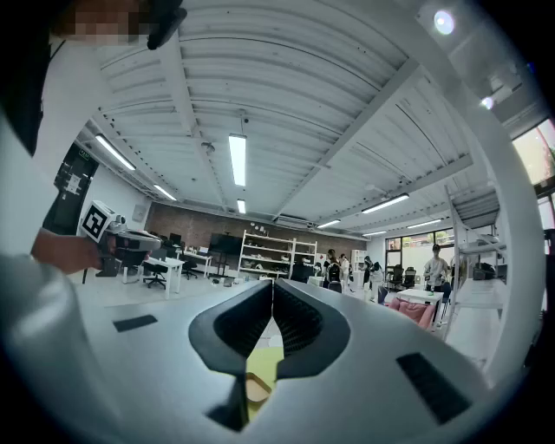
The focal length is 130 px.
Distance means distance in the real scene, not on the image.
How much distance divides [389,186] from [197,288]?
5392 millimetres

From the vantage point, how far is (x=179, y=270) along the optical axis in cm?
252.7

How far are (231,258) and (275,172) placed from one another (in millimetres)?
3701

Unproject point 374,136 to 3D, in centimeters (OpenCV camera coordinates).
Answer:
(132.9, -107.6, 132.5)

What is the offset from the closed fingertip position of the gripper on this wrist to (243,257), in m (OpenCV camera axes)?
(-1.170, 1.481, 4.581)

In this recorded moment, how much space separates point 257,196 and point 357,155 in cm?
277.3

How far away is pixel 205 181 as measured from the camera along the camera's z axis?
10.559ft

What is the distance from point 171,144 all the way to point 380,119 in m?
3.199

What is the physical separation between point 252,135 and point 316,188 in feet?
6.095

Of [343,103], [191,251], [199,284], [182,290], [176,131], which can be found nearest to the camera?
[343,103]

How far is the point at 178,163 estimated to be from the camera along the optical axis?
247.0cm

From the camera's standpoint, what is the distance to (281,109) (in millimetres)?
1281

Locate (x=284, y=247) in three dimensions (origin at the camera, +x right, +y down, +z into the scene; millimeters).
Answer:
(396, 1190, 4983)

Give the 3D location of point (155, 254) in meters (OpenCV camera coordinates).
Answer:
(-2.394, 0.756, 2.029)

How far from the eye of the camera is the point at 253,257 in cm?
463.6

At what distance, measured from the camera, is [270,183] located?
3.030 m

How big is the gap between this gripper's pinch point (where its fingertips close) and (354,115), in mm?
1866

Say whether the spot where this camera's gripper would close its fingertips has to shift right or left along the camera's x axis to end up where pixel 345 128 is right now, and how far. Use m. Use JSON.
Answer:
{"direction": "right", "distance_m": 0.911}

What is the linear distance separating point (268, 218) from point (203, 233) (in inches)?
101.08

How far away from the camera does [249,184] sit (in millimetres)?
3173

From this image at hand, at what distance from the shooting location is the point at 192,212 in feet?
15.106

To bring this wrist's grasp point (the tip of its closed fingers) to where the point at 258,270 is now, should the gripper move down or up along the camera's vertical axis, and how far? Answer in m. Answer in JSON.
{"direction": "down", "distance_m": 1.936}

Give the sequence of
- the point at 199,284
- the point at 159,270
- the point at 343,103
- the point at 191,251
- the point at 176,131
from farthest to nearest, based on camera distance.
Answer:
1. the point at 191,251
2. the point at 199,284
3. the point at 159,270
4. the point at 176,131
5. the point at 343,103

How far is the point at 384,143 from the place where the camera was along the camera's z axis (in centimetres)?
135.9

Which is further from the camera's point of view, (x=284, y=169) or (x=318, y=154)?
(x=284, y=169)

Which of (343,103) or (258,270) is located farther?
(258,270)

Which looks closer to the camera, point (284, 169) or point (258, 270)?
point (284, 169)
